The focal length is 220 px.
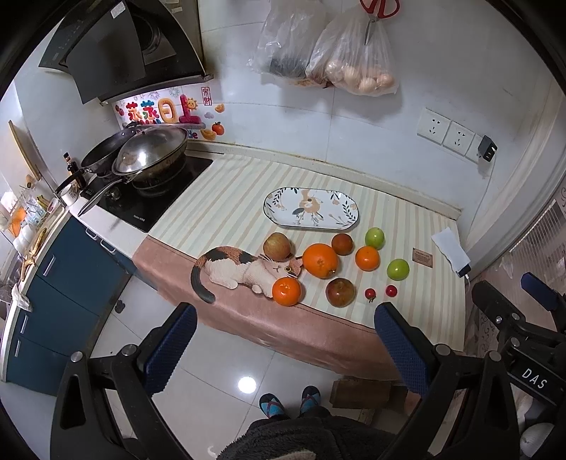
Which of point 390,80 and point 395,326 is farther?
point 390,80

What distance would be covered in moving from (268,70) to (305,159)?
0.370 meters

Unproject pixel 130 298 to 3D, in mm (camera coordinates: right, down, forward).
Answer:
(-1126, 428, 1248)

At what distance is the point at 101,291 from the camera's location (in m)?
1.045

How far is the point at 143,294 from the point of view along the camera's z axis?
1.281 meters

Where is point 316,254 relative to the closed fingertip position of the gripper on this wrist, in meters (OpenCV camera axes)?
(0.072, -0.002, 0.354)

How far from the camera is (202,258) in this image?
552 mm

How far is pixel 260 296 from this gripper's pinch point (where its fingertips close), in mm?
379

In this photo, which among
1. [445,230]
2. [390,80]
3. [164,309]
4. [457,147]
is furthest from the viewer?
[164,309]

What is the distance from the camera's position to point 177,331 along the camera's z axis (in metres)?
0.091

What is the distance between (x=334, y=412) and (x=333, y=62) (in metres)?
1.456

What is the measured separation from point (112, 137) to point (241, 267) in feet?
3.535

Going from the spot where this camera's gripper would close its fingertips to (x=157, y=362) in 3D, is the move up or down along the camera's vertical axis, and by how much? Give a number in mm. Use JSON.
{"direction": "down", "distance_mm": 17}

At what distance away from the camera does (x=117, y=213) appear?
659 mm

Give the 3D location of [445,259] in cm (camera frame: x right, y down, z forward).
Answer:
(50.4, 6.1, 54.3)

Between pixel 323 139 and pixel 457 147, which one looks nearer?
pixel 457 147

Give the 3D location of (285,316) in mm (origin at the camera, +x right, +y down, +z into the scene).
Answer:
(3, 170, 465)

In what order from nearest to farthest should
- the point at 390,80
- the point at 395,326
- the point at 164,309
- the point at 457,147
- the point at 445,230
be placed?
the point at 395,326
the point at 390,80
the point at 457,147
the point at 445,230
the point at 164,309

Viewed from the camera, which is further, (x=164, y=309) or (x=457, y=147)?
(x=164, y=309)

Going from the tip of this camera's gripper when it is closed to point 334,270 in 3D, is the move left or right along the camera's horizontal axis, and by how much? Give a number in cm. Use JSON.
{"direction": "right", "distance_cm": 11.3}

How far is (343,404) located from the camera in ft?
2.467

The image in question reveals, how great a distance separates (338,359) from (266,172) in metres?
0.644

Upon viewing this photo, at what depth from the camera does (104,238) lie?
0.596m

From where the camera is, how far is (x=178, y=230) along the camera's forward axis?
1.997 feet

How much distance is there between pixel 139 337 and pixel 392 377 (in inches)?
56.54

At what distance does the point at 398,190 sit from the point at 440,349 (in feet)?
2.401

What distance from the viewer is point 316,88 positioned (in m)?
0.524
